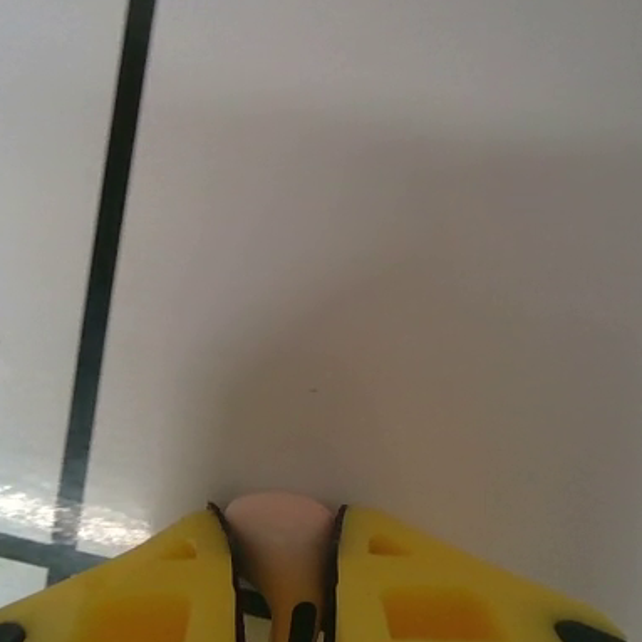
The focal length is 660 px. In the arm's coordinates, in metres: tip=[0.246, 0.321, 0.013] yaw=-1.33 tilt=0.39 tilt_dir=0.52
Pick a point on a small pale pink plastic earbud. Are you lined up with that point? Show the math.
Small pale pink plastic earbud: pixel (274, 555)
Where the gripper would land: (285, 554)
Gap right in the image: about -0.001 m
Gap up in the image: about 0.000 m
Image right, in the arm's axes = (cos(yaw), sin(yaw)) = (cos(-1.33), sin(-1.33)) = (0.238, -0.971)
Image up, in the arm's axes = (-sin(yaw), cos(yaw)) = (0.971, 0.238)
Move = gap right * image right + gap up * image up = -0.001 * (0.238, -0.971) + 0.000 * (0.971, 0.238) = (0.000, 0.001) m
Target = tip + move = (0.246, 0.321) + (0.000, 0.001) = (0.246, 0.322) m
Length of the move = sqrt(0.000^2 + 0.001^2) = 0.001 m
Lined up (within 0.02 m)? 0.001 < 0.02, so yes
